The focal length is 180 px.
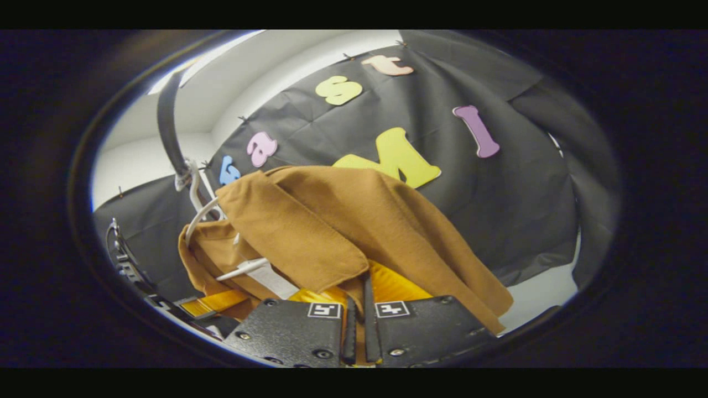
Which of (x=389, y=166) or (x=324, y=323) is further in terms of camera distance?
(x=389, y=166)

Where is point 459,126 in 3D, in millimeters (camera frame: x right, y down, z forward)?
(434, -402, 538)

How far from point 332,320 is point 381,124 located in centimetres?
81.3

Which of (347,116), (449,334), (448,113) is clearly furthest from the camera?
(347,116)

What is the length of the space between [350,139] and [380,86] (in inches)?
13.17

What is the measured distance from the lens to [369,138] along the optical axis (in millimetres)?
741

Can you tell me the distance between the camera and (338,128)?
2.602 feet

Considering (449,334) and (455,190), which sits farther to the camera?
(455,190)

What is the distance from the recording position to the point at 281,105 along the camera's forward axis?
0.889 metres

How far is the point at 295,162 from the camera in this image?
3.307 ft

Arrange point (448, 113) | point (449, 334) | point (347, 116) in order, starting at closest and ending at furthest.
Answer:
point (449, 334) < point (448, 113) < point (347, 116)

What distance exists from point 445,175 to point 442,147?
0.132 metres

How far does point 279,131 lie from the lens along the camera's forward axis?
98.2cm

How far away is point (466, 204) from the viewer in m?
0.658

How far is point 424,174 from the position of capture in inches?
27.25

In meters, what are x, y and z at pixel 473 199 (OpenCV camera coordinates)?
(0.524, -0.080, 0.635)

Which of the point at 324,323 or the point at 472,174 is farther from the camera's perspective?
the point at 472,174

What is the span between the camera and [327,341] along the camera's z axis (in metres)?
0.054

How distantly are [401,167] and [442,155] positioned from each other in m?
0.186

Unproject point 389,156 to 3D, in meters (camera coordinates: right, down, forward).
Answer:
(0.172, -0.291, 0.732)

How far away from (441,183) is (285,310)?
0.759m

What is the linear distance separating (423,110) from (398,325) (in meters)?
0.798

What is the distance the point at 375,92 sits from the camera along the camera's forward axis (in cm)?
63.6
